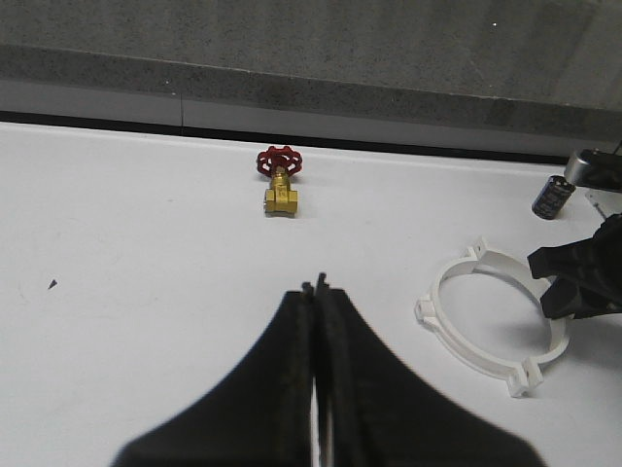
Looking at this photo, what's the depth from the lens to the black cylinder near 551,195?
around 0.560 m

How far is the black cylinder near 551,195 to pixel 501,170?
around 0.093 m

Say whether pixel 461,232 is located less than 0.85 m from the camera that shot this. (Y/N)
Y

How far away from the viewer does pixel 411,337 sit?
around 0.423 m

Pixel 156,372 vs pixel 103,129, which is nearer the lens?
pixel 156,372

